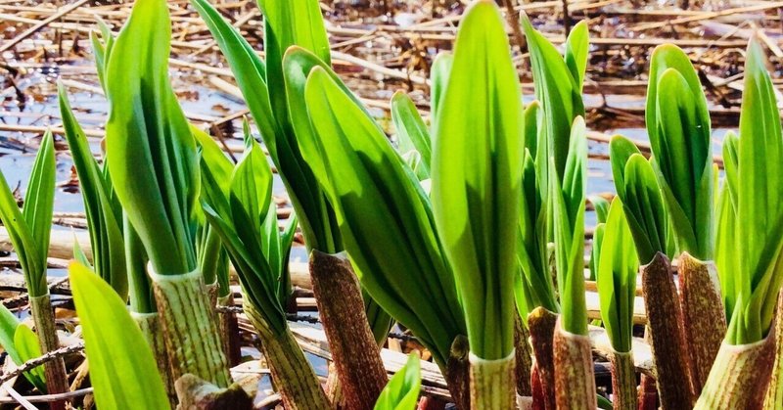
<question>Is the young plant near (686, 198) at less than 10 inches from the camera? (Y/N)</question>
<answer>N</answer>
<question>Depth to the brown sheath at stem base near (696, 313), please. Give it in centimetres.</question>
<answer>54.0 centimetres</answer>
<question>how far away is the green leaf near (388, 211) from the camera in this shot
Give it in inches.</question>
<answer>19.3 inches</answer>
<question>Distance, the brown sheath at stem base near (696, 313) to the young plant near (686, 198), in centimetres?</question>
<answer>4.4 centimetres</answer>
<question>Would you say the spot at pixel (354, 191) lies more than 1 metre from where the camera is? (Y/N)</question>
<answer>N</answer>
